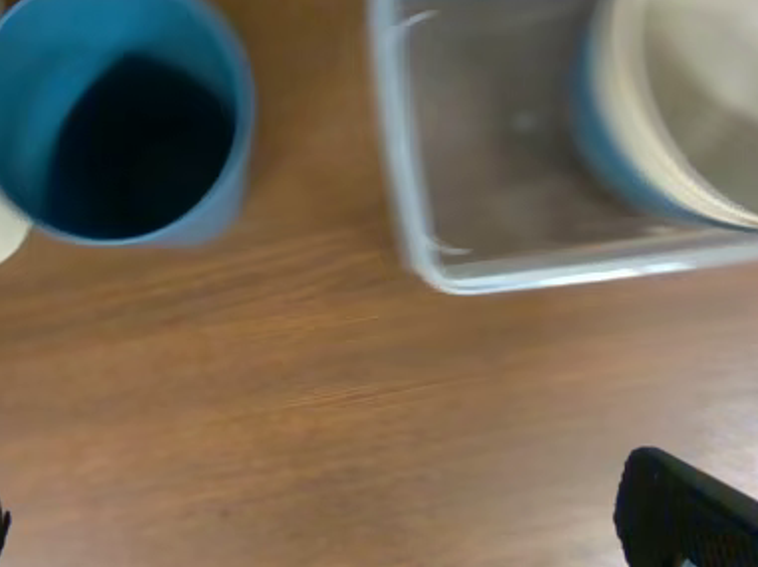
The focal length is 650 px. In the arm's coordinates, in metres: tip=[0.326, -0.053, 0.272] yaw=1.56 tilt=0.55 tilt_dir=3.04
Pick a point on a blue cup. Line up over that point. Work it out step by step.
Blue cup: pixel (112, 26)
Spot straight below the gripper: (289, 360)
Error right in the picture ≈ -0.070 m
Error up in the picture ≈ 0.134 m
Picture right, in the arm's axes = (cos(yaw), sin(yaw)) = (cos(1.56), sin(1.56)) = (0.011, 1.000)
Picture up, in the arm's axes = (-sin(yaw), cos(yaw)) = (-1.000, 0.011)
Move = error right · picture right + error up · picture up = -0.070 · (0.011, 1.000) + 0.134 · (-1.000, 0.011) = (-0.135, -0.069) m
Target = tip + move = (0.326, -0.053) + (-0.135, -0.069) = (0.191, -0.122) m
Length of the move = √((-0.135)² + (-0.069)²) = 0.152 m
Lined up before moving (within 0.02 m)? 0.152 ≥ 0.02, so no
